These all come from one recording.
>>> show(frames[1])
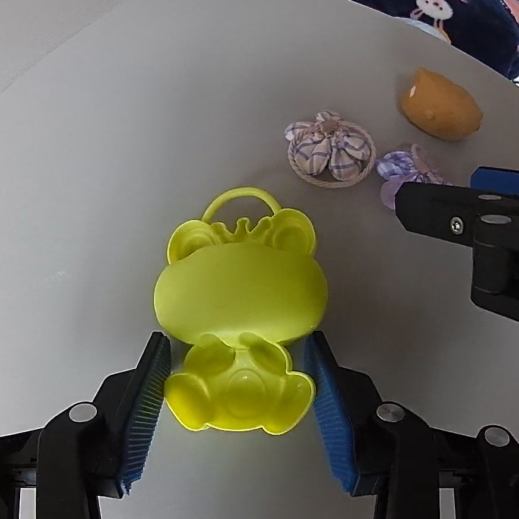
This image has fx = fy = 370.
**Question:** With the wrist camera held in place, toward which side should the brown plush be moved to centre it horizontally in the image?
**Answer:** left

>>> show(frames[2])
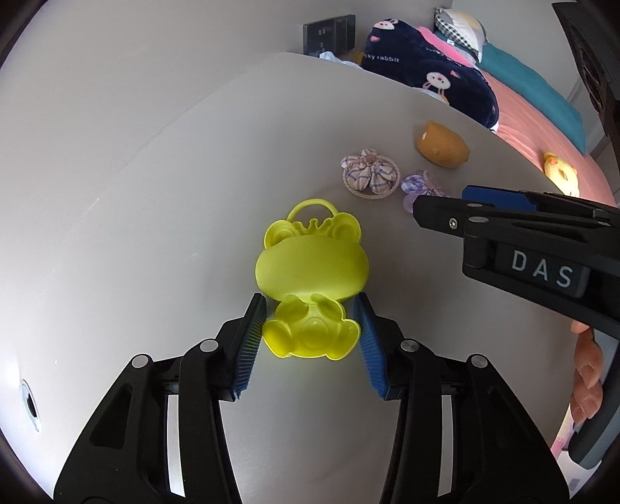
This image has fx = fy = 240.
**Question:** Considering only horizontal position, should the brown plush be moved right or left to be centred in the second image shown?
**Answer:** left

